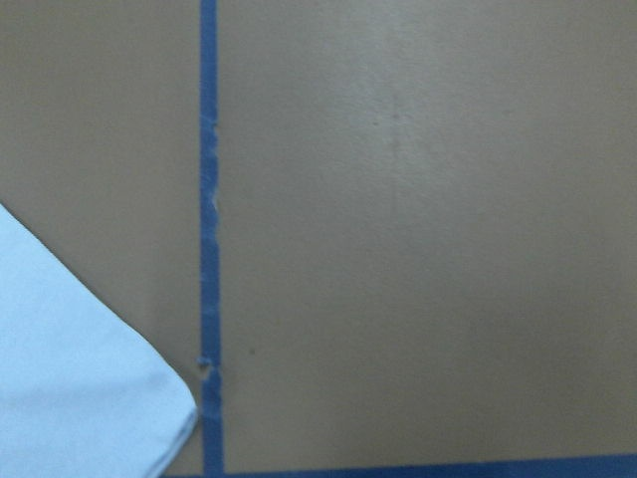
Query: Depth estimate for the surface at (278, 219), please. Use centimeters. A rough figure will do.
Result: 24 cm
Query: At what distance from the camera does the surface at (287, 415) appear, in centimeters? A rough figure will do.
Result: 21 cm
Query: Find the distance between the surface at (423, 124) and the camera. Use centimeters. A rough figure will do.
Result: 24 cm
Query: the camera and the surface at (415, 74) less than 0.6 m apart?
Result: Yes
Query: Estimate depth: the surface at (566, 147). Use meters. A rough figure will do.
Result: 0.23 m
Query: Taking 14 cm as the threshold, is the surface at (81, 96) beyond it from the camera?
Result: Yes
